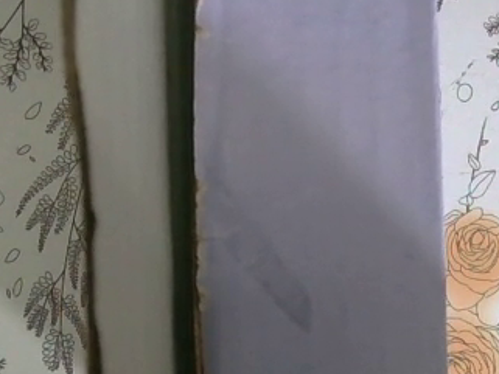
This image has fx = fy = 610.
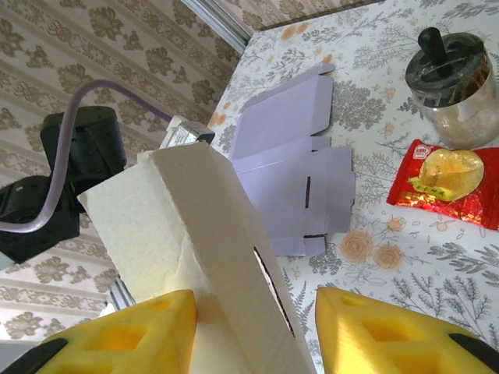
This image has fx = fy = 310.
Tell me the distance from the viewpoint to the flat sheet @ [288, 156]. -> 500 mm.
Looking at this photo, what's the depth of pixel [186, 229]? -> 95 mm.
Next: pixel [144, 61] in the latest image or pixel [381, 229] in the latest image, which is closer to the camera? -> Pixel [381, 229] in the latest image.
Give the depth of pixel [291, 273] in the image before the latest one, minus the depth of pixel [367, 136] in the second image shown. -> -363 mm.
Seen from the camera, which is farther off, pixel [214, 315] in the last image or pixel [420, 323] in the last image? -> Pixel [214, 315] in the last image.
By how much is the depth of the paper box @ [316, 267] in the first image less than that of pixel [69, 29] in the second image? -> 563 mm.
